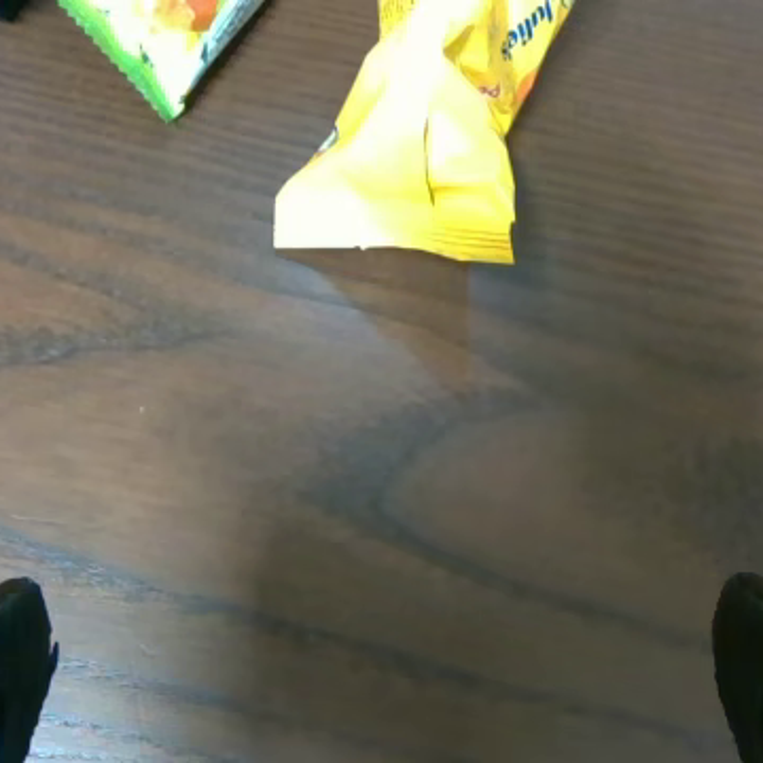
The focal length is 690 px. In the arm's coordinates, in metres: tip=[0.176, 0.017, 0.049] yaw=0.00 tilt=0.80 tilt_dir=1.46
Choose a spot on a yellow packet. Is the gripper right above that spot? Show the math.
Yellow packet: pixel (403, 183)
Where the gripper would land: (337, 634)
Gap right in the picture ~ 0.011 m
Gap up in the picture ~ 0.098 m
Picture right, in the arm's axes = (cos(yaw), sin(yaw)) = (cos(0.00), sin(0.00)) = (1.000, 0.000)
Picture up, in the arm's axes = (-sin(yaw), cos(yaw)) = (0.000, 1.000)
Move = gap right * picture right + gap up * picture up = 0.011 * (1.000, 0.000) + 0.098 * (0.000, 1.000) = (0.011, 0.098) m
New position = tip + move = (0.176, 0.017) + (0.011, 0.098) = (0.187, 0.115) m
Distance to move = sqrt(0.011**2 + 0.098**2) = 0.099 m
Lined up (within 0.02 m)? 0.099 >= 0.02, so no
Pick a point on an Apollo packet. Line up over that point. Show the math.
Apollo packet: pixel (162, 39)
Where the gripper would land: (337, 634)
Gap right in the picture ~ -0.052 m
Gap up in the picture ~ 0.147 m
Picture right, in the arm's axes = (cos(yaw), sin(yaw)) = (cos(0.00), sin(0.00)) = (1.000, 0.000)
Picture up, in the arm's axes = (-sin(yaw), cos(yaw)) = (0.000, 1.000)
Move = gap right * picture right + gap up * picture up = -0.052 * (1.000, 0.000) + 0.147 * (0.000, 1.000) = (-0.052, 0.147) m
New position = tip + move = (0.176, 0.017) + (-0.052, 0.147) = (0.124, 0.164) m
Distance to move = sqrt((-0.052)**2 + 0.147**2) = 0.156 m
Lined up before moving (within 0.02 m)? 0.156 >= 0.02, so no
